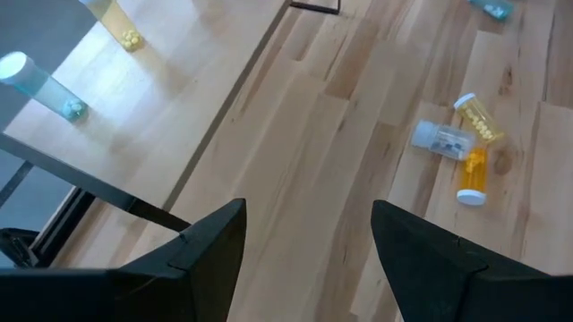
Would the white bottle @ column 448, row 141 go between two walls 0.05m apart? Yes
